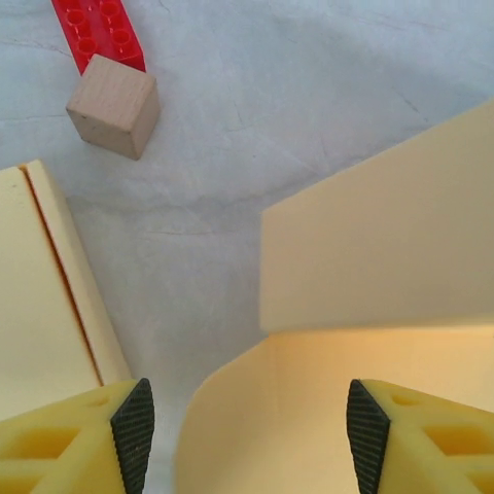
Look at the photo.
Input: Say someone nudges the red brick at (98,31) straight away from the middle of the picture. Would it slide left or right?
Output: Left
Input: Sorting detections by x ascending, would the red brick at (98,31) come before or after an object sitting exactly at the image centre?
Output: Before
